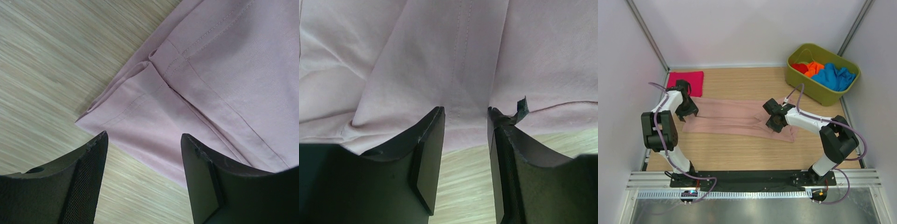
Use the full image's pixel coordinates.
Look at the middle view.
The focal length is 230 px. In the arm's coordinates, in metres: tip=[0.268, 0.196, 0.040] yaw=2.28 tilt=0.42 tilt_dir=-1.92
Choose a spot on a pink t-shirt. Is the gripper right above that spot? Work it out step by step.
Pink t-shirt: at (457, 23)
Where the gripper would land: (472, 98)
Offset right in the image ≈ -0.010 m
Offset up in the image ≈ 0.054 m
Image right, in the arm's axes = (cos(yaw), sin(yaw)) = (cos(2.28), sin(2.28)) = (-0.651, 0.759)
Image up, in the arm's axes = (-sin(yaw), cos(yaw)) = (-0.759, -0.651)
Move = offset right × image right + offset up × image up = -0.010 × (-0.651, 0.759) + 0.054 × (-0.759, -0.651) = (-0.034, -0.043) m
Target = tip + move = (0.268, 0.196) + (-0.034, -0.043) = (0.234, 0.153) m
Length of the move = √((-0.034)² + (-0.043)²) = 0.055 m
Lined up (within 0.02 m)? 0.055 ≥ 0.02, so no
